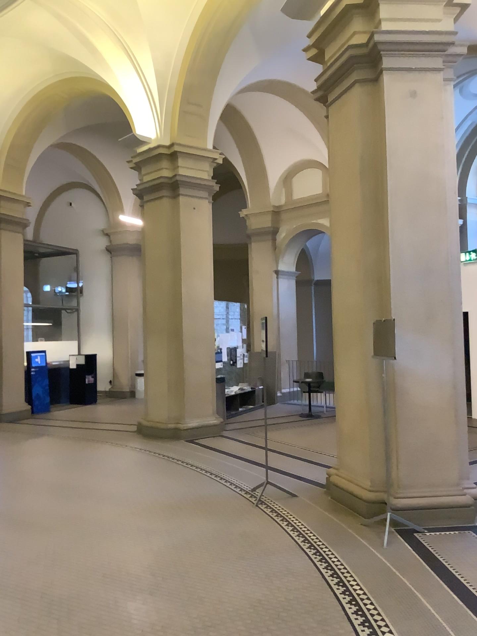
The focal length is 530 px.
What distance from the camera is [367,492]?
4.75m

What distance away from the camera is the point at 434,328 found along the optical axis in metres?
4.62

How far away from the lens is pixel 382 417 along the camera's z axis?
464 centimetres

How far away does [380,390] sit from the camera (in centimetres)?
464

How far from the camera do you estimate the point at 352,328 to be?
4934 millimetres

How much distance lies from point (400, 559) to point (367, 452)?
3.89 feet

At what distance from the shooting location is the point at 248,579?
3.48 m

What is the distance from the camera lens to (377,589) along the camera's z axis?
3320 mm

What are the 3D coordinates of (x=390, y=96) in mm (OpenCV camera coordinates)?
(1356, -1904, 4703)

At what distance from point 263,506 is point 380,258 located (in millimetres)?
2504

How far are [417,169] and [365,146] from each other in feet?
1.71

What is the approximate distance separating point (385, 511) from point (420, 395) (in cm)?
103

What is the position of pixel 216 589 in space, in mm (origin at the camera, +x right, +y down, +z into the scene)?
(-135, 1759, 3352)

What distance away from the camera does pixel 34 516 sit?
4707 millimetres

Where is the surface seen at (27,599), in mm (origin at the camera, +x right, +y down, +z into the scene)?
(-1306, 1788, 3289)

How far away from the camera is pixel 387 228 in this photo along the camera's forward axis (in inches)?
182
